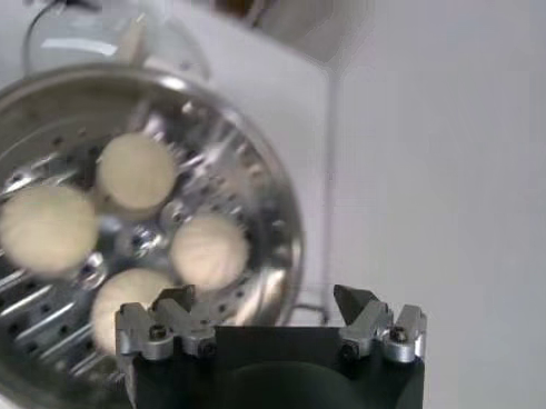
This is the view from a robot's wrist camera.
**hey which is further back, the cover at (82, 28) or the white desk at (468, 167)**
cover

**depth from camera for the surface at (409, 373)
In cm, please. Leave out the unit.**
14.5

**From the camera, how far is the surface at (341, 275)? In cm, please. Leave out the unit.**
58.3

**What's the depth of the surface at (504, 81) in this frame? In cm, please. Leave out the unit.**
43.1

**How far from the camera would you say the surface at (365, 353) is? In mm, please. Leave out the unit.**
152

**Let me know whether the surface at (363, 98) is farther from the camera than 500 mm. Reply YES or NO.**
YES

